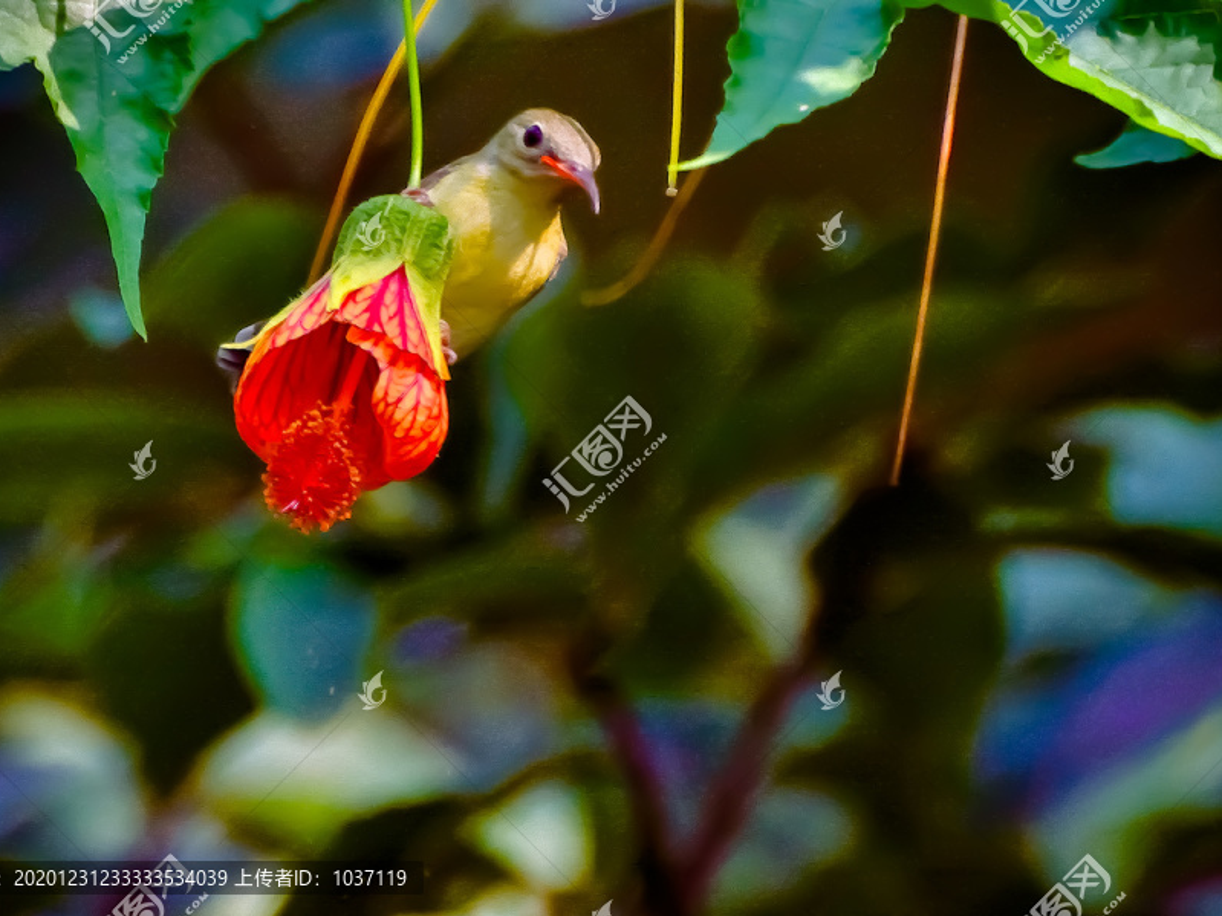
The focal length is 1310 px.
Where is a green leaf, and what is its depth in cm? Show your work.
Position in the image: (120, 136)
Edge pixels: (86, 32), (141, 335)
Size in pixels = √((141 - 86)² + (335 - 32)²) = 308 px
Real size ≈ 4.0 cm
Distance = focal length · real size / size in pixels = 1310 · 4.0 / 308 = 17.0 cm
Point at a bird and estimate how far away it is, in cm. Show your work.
Position in the image: (499, 222)
Edge pixels: (233, 384), (588, 133)
Size in pixels = √((588 - 233)² + (384 - 133)²) = 435 px
Real size ≈ 6.9 cm
Distance = focal length · real size / size in pixels = 1310 · 6.9 / 435 = 20.8 cm
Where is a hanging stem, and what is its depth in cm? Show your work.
Position in the image: (932, 245)
Edge pixels: (895, 483), (964, 16)
Size in pixels = √((964 - 895)² + (483 - 16)²) = 472 px
Real size ≈ 8.3 cm
Distance = focal length · real size / size in pixels = 1310 · 8.3 / 472 = 23.0 cm
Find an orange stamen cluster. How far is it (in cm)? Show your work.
Position in the image: (318, 462)
Edge pixels: (295, 528), (357, 347)
Size in pixels = √((357 - 295)² + (528 - 347)²) = 191 px
Real size ≈ 2.7 cm
Distance = focal length · real size / size in pixels = 1310 · 2.7 / 191 = 18.5 cm
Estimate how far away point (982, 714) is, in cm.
24.1
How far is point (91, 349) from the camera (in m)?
0.236
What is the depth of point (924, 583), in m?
0.239
